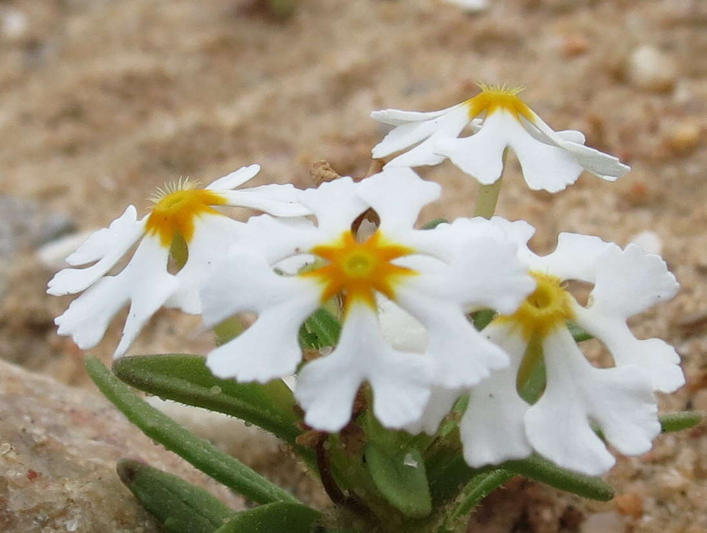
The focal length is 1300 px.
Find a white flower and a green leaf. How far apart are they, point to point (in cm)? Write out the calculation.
White flower: at (360, 279), depth: about 4.3 cm
Green leaf: at (185, 439), depth: about 5.0 cm
Gap in the image plane: about 0.9 cm
Depth gap = 5.0 - 4.3 = 0.7 cm
Distance = sqrt(gap in the image plane^2 + depth gap^2) = sqrt(0.9^2 + 0.7^2) = 1.1 cm
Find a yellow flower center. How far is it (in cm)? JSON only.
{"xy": [359, 268], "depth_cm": 4.3}
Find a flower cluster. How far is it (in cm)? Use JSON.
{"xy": [409, 293], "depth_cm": 4.2}
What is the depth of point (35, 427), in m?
0.056
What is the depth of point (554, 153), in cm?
4.8
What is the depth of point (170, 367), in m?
0.049
